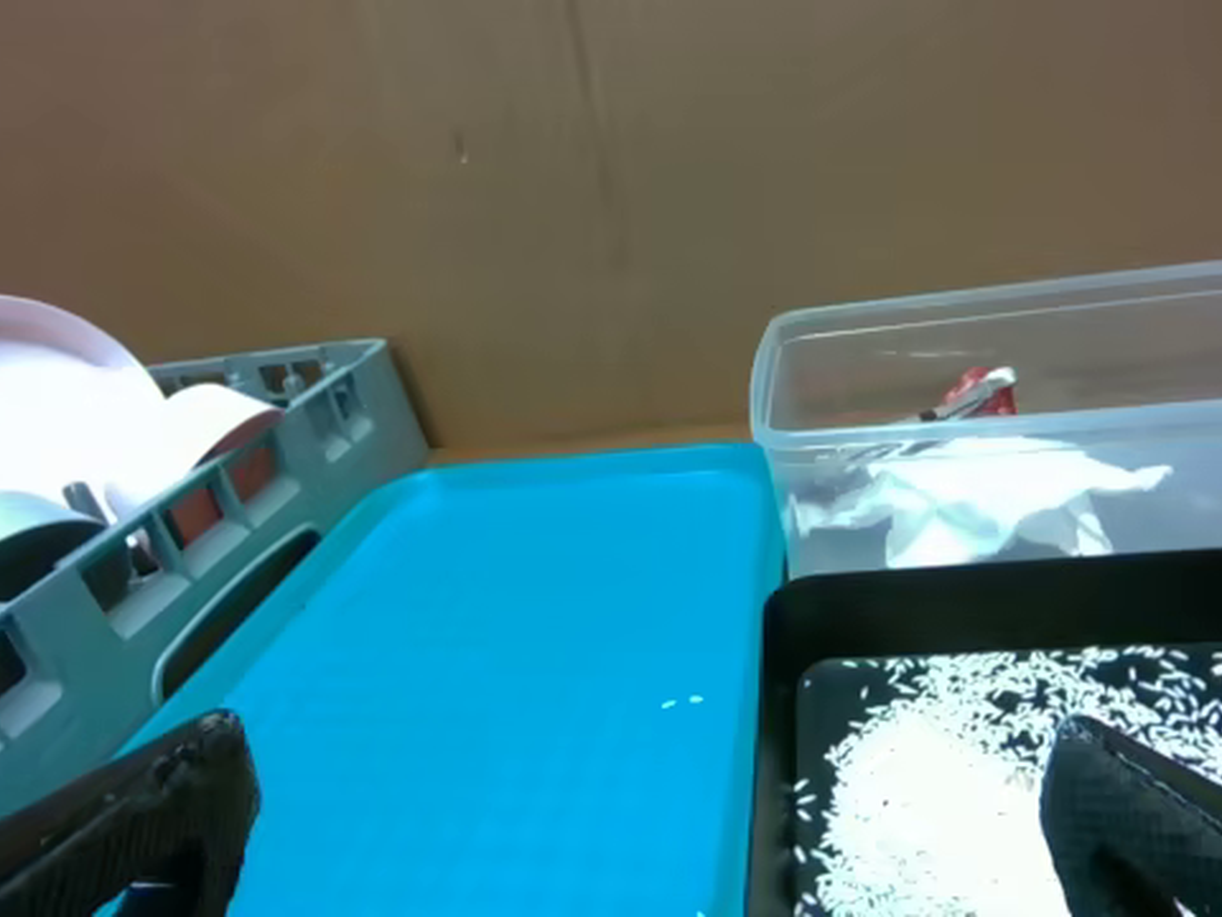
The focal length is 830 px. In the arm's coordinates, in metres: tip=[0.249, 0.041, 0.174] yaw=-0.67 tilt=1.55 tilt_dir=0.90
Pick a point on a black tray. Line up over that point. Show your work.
Black tray: pixel (1111, 592)
Spot straight below the gripper: below the image
Gap right in the image ~ 0.166 m
Gap up in the image ~ 0.211 m
Image right, in the arm's axes = (cos(yaw), sin(yaw)) = (cos(-0.67), sin(-0.67)) = (0.784, -0.621)
Image up, in the arm's axes = (-sin(yaw), cos(yaw)) = (0.621, 0.784)
Move = gap right * image right + gap up * image up = 0.166 * (0.784, -0.621) + 0.211 * (0.621, 0.784) = (0.261, 0.062) m
Goal = tip + move = (0.249, 0.041) + (0.261, 0.062) = (0.510, 0.103) m
Distance to move = sqrt(0.261**2 + 0.062**2) = 0.268 m
Lined up to begin with (within 0.02 m)? 0.268 >= 0.02, so no
